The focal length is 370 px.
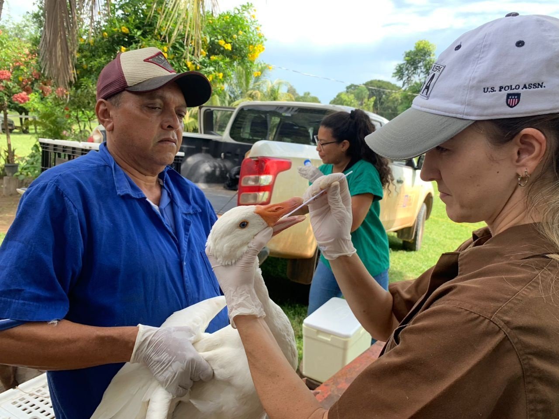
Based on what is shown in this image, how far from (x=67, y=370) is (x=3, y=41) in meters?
14.7

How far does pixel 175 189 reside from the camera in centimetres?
202

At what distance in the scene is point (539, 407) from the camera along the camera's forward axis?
0.83 m

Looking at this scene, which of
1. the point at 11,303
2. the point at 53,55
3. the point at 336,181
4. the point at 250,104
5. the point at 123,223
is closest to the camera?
the point at 11,303

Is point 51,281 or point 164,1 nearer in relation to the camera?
point 51,281

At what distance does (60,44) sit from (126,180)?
385 cm

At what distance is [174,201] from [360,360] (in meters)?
1.62

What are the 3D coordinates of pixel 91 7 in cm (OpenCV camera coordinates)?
(-216, -233, 427)

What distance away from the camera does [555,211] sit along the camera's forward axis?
98cm

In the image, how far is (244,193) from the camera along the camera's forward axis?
411 cm

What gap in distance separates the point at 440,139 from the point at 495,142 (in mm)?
144

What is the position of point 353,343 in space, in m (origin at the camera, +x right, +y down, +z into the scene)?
(0.63, 1.15, 3.19)

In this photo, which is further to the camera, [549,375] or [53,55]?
[53,55]

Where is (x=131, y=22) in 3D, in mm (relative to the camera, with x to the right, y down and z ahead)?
(-2868, -3611, 7172)

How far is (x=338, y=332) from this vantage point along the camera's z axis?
3.09m

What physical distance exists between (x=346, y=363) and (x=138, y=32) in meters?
7.05

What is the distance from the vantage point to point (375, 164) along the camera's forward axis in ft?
10.8

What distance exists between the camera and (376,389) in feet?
3.10

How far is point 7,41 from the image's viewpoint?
12.2 meters

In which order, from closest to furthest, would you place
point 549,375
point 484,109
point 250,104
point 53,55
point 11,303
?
point 549,375
point 484,109
point 11,303
point 53,55
point 250,104

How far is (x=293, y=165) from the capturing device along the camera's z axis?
4199 millimetres

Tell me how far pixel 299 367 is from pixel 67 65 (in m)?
4.57

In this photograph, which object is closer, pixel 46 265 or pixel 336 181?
pixel 46 265
